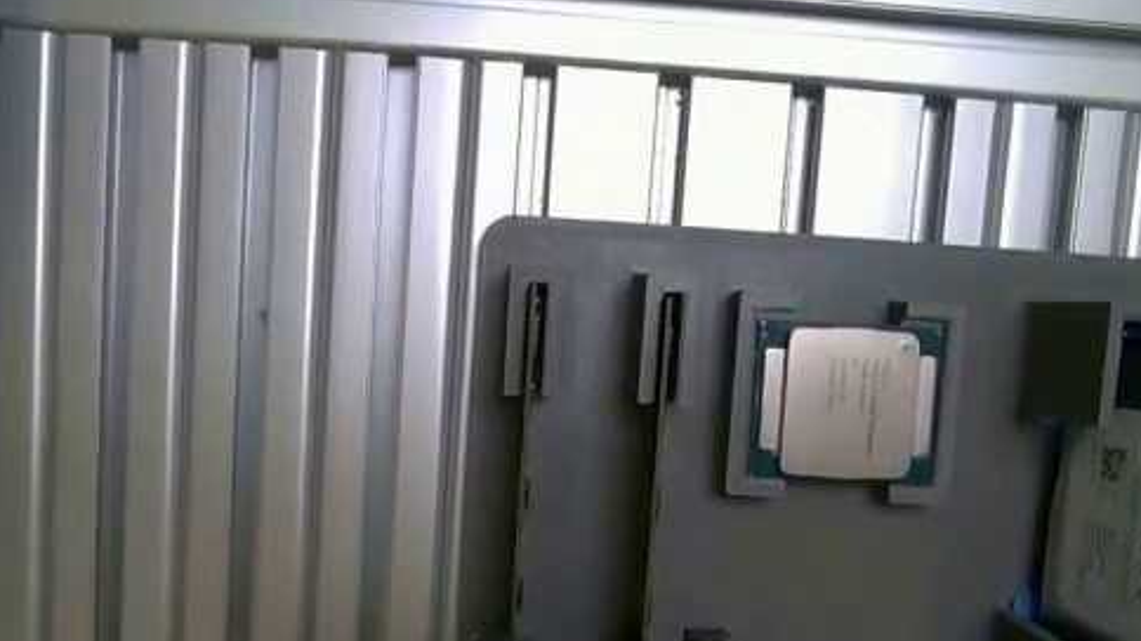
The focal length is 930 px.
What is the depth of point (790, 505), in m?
0.274
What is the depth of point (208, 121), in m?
0.269
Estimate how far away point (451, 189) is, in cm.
27.2
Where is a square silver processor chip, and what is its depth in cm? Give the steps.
Pixel: (849, 378)
Endpoints: (836, 476), (846, 328)
Size in the image = sqrt((846 - 836)**2 + (476 - 328)**2) = 148 px
Physical size ~ 4.2 cm
Distance = focal length * physical size / size in the image = 930 * 4.2 / 148 = 26.4 cm
